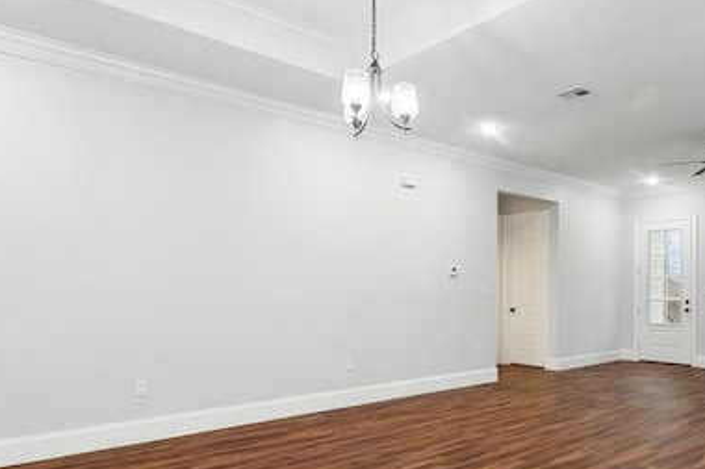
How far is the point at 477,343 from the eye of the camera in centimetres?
650

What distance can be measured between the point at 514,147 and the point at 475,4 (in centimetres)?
305

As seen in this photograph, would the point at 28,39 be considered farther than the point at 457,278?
No

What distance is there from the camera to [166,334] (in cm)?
450

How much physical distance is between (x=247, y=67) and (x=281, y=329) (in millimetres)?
2229

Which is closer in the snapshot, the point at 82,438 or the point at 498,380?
the point at 82,438

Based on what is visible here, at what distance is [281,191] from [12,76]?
203 centimetres

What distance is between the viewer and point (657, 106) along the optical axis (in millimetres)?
4759

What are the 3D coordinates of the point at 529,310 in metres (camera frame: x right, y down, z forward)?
(2.77, 1.18, 7.91)

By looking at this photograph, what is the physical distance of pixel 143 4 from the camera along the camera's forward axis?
12.6 feet

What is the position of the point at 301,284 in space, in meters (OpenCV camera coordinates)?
(-0.46, 0.50, 5.21)

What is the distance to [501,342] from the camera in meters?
8.34

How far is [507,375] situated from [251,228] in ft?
13.8

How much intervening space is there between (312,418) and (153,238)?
207 cm

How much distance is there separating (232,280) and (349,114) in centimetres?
225

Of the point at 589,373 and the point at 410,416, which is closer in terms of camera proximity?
the point at 410,416

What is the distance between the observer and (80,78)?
443cm

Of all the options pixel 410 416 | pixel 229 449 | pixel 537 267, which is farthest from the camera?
pixel 537 267

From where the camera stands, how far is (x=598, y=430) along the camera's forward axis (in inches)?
161

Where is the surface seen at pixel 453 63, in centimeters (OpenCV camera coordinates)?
(80, -129, 418)

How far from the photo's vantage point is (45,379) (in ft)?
13.2

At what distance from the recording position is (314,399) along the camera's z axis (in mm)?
5136

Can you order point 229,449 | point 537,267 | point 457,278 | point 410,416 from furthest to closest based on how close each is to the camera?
point 537,267, point 457,278, point 410,416, point 229,449
